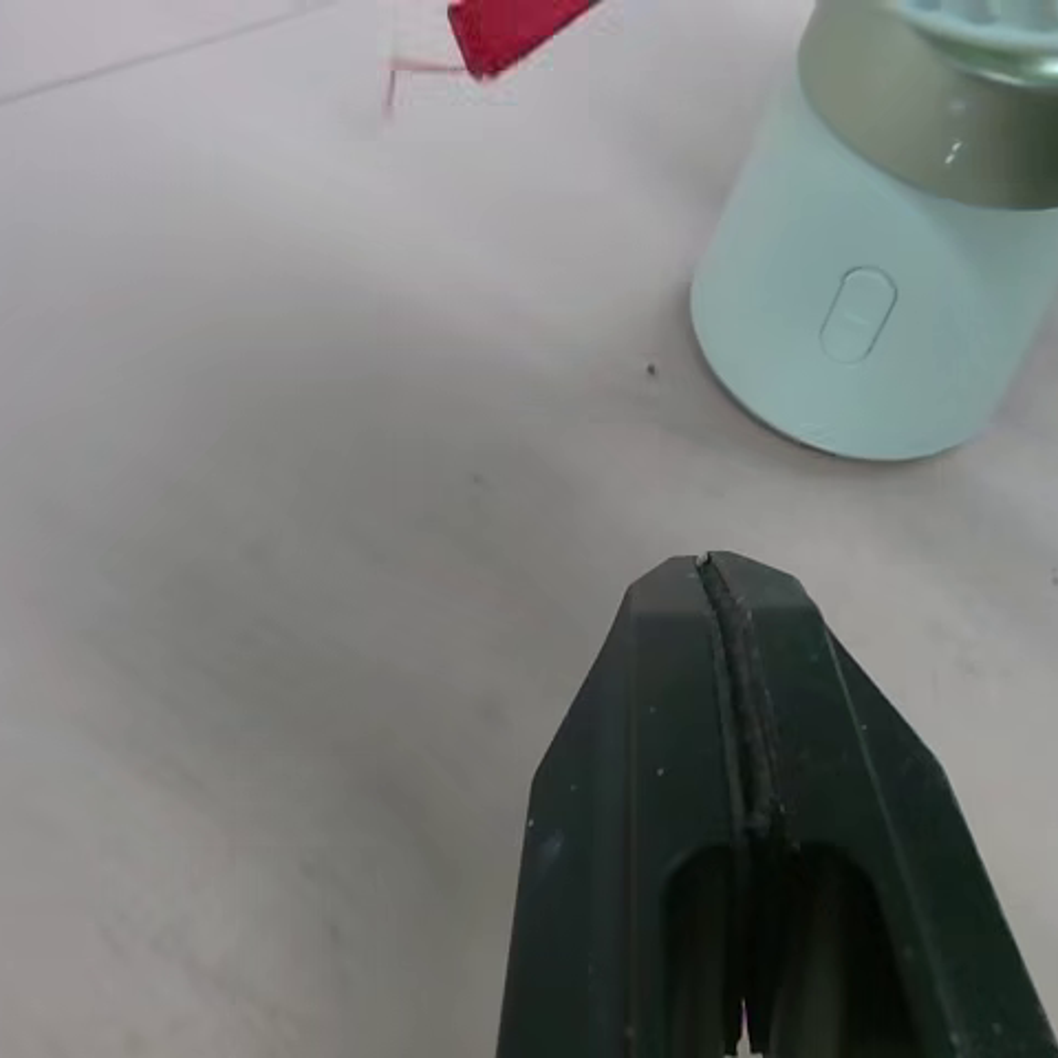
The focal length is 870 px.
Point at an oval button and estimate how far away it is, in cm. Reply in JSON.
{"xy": [858, 311], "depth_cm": 17.1}
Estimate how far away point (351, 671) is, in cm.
14.8
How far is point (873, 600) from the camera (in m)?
0.177
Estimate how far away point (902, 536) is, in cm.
18.9
